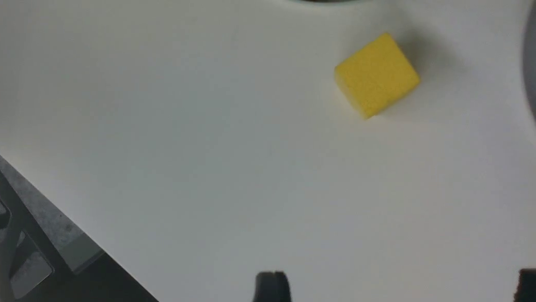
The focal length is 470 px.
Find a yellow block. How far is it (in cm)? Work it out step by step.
Position in the image: (376, 75)
Opposite edges: (357, 51), (394, 103)
Apparent size = sqrt((394 - 357)^2 + (103 - 51)^2) = 64 px
Real size ≈ 3.6 cm
Distance = focal length * real size / apparent size = 470 * 3.6 / 64 = 26.4 cm
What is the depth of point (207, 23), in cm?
33.1
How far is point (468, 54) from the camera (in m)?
0.289
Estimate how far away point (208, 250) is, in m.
0.335
